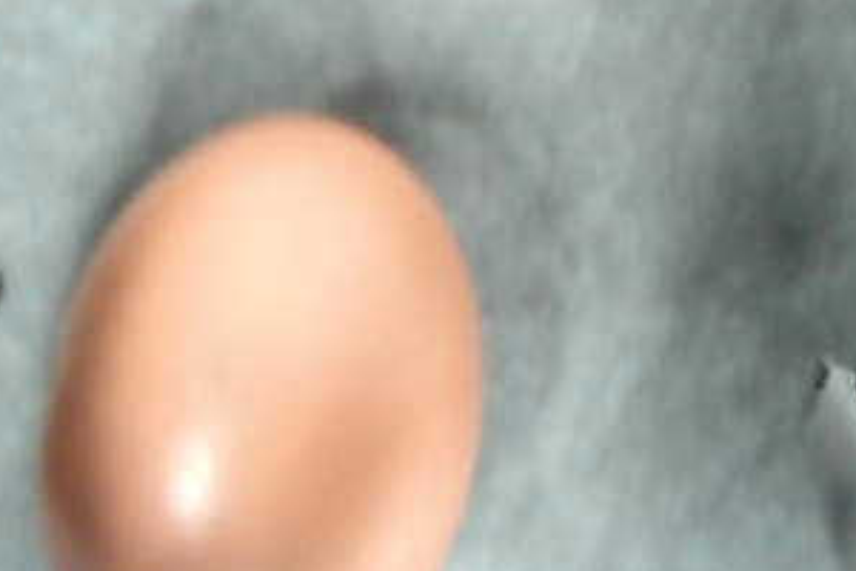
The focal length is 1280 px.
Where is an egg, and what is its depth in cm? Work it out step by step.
Location: (261, 449)
Edges: (52, 395), (474, 453)
Size in the image = sqrt((474 - 52)^2 + (453 - 395)^2) = 426 px
True size: about 4.2 cm
Distance = focal length * true size / size in the image = 1280 * 4.2 / 426 = 12.6 cm
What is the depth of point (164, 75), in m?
0.156
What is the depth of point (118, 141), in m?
0.156
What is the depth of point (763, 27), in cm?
14.9
